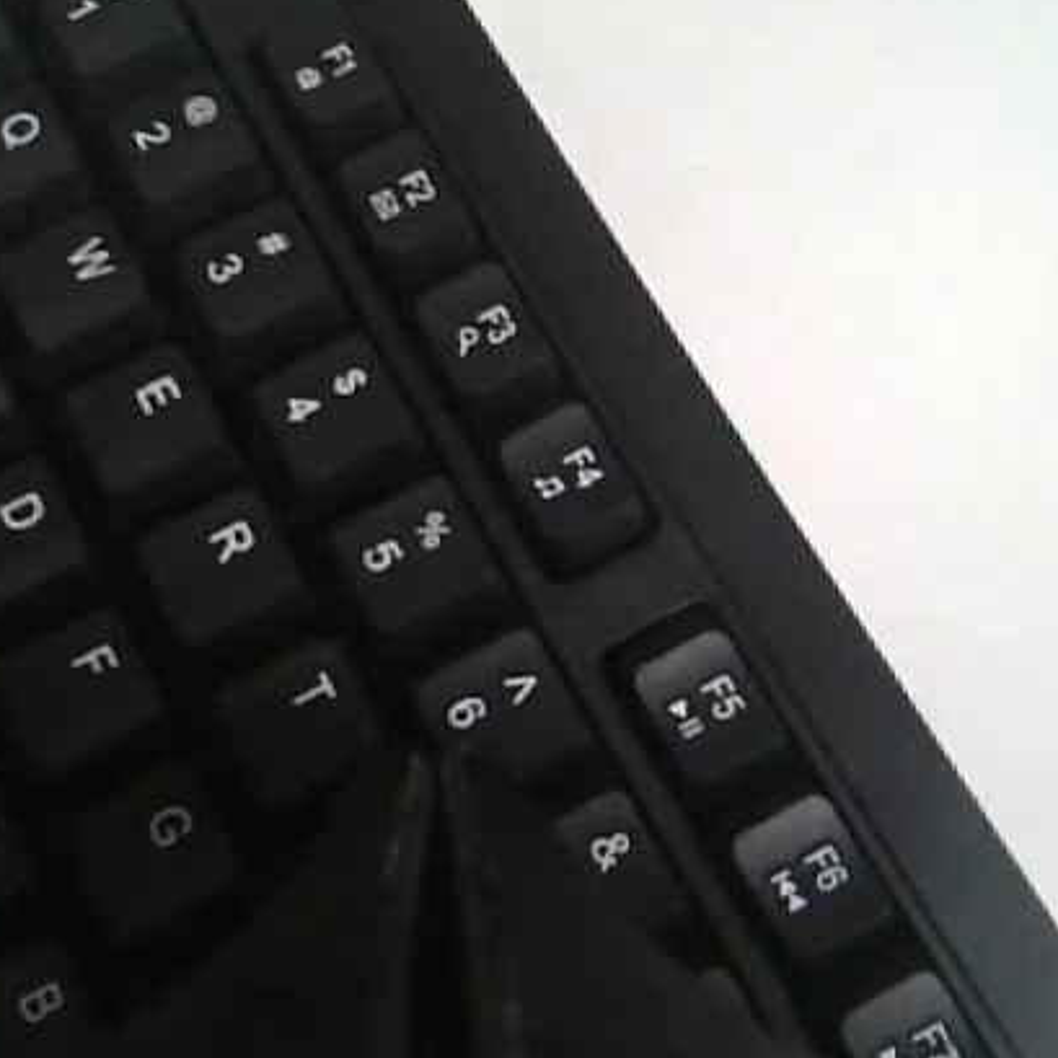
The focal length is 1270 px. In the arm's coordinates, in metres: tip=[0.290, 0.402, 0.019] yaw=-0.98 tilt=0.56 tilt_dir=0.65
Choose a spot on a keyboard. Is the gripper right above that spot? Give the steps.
Keyboard: at (19, 516)
Going straight down, the gripper lands at: (434, 907)
Error right in the picture ≈ -0.046 m
Error up in the picture ≈ 0.041 m
Picture right, in the arm's axes = (cos(yaw), sin(yaw)) = (cos(-0.98), sin(-0.98)) = (0.557, -0.830)
Picture up, in the arm's axes = (-sin(yaw), cos(yaw)) = (0.830, 0.557)
Move = error right * picture right + error up * picture up = -0.046 * (0.557, -0.830) + 0.041 * (0.830, 0.557) = (0.008, 0.061) m
Goal = tip + move = (0.290, 0.402) + (0.008, 0.061) = (0.298, 0.463) m
Length of the move = sqrt(0.008^2 + 0.061^2) = 0.062 m
Lined up (within 0.02 m)? 0.062 >= 0.02, so no
